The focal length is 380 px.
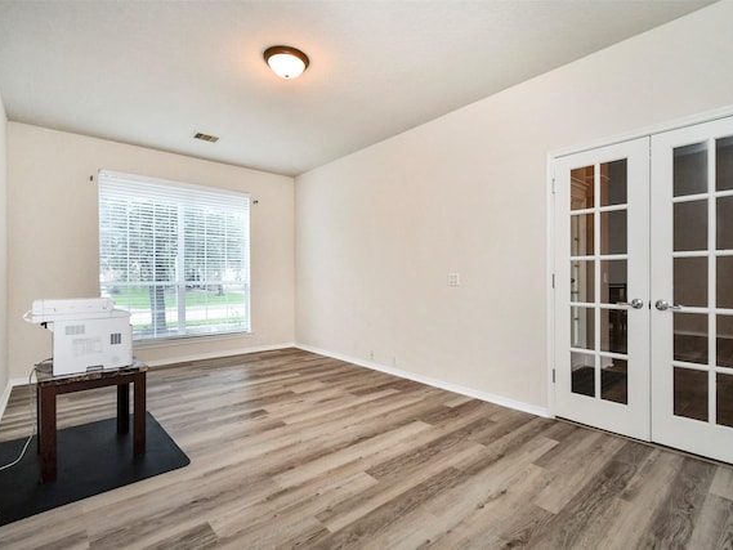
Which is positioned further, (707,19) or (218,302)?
(218,302)

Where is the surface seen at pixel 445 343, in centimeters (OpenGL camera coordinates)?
(84, -72, -395)

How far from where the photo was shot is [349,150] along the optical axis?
5076mm

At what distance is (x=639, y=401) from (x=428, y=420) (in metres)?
1.55

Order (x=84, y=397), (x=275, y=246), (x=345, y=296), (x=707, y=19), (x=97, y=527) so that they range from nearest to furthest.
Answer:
(x=97, y=527)
(x=707, y=19)
(x=84, y=397)
(x=345, y=296)
(x=275, y=246)

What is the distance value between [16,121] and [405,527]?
5.54 meters

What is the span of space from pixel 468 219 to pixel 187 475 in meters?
3.07

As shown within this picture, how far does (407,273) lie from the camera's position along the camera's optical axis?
4.41 m

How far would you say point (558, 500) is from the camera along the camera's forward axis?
1.96 metres

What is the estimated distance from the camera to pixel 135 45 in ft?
9.43

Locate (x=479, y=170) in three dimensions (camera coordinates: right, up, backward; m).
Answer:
(1.10, 1.01, -3.60)

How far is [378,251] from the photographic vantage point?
4.82 metres

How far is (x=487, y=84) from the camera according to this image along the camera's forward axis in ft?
10.8

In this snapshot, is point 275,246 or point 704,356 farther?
point 275,246

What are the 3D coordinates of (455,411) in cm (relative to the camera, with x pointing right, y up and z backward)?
(79, -120, -328)

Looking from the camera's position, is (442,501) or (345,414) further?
(345,414)

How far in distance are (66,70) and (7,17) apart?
64 centimetres

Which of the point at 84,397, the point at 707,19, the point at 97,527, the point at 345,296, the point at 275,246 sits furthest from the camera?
the point at 275,246

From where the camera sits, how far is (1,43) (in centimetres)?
288

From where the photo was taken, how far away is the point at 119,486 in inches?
87.5

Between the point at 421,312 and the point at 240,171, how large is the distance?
3704 millimetres

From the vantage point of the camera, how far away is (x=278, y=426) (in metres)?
3.02

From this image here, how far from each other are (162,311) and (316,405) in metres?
2.99
